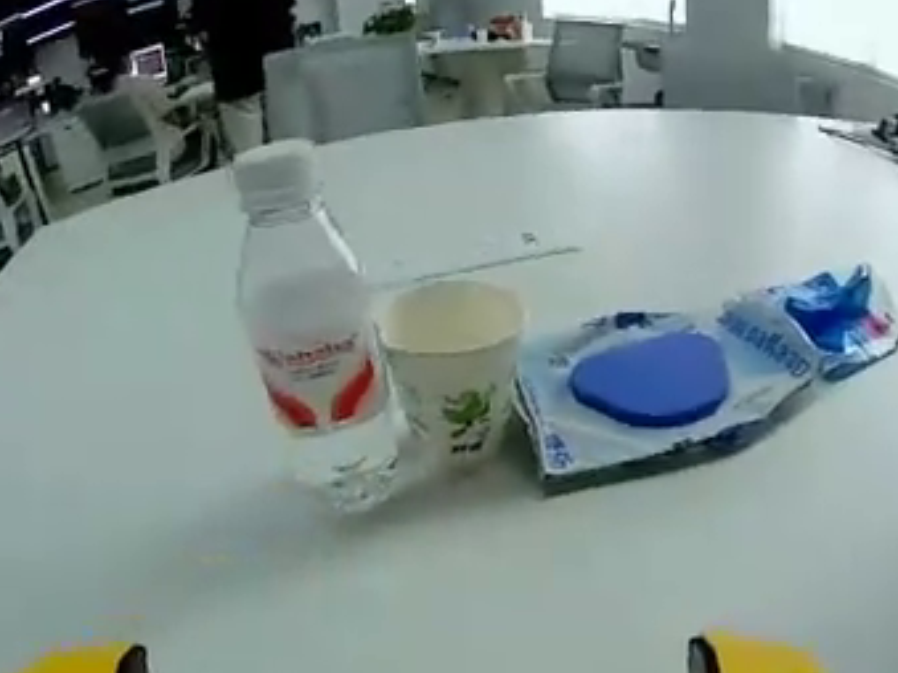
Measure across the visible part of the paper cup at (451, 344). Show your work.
Actual span ≈ 9.1 cm
Edge pixels: (451, 282), (451, 459)
Span in the image = 459 - 282 = 177 px
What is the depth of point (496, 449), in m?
0.298
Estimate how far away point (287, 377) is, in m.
0.219
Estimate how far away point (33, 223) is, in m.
2.482
